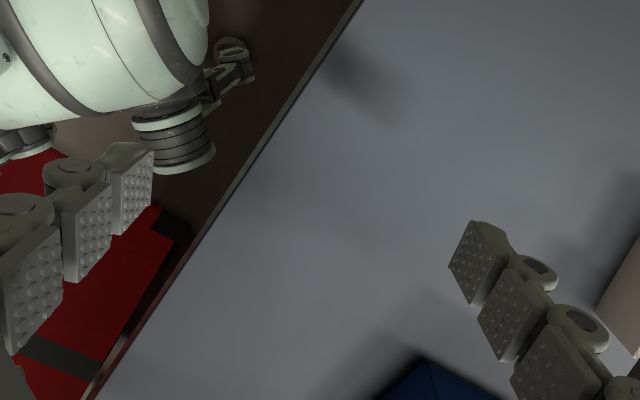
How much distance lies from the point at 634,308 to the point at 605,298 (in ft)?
0.090

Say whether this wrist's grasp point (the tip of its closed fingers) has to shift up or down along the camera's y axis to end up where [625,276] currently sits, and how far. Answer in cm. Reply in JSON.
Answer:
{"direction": "down", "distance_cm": 5.5}

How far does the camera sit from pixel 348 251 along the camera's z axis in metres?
0.309

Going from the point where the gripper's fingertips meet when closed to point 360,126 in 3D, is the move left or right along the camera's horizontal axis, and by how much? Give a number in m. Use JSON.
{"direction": "right", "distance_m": 0.030}

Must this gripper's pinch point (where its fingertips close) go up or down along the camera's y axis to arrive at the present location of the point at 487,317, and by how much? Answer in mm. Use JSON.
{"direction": "down", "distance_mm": 33}

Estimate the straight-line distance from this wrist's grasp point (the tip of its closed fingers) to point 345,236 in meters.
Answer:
0.156

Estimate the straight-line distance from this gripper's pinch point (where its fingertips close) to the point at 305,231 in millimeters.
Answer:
152

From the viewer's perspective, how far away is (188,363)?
363 mm

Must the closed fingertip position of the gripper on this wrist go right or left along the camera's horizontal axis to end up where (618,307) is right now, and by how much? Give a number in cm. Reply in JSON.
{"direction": "right", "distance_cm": 23.4}

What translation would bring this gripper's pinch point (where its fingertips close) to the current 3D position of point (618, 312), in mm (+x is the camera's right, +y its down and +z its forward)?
(233, 83, 160)

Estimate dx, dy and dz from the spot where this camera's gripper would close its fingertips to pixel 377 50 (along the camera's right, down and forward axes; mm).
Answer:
(38, -95, 94)

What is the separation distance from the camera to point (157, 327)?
343 mm

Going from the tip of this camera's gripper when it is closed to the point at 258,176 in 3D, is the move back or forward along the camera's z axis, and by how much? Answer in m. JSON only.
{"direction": "forward", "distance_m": 0.131}

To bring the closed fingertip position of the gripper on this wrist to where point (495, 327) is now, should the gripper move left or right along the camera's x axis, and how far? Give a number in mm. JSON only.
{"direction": "right", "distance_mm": 57}

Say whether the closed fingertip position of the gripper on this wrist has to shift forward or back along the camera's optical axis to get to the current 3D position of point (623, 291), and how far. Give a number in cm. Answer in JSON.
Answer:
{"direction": "forward", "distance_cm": 15.8}

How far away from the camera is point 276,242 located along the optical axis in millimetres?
305

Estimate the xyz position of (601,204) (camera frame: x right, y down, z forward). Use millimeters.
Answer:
(204, 3, 291)

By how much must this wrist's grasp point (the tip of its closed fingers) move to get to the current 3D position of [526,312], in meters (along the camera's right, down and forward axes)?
(0.060, 0.027, -0.038)

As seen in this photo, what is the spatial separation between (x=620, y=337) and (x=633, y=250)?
67 mm
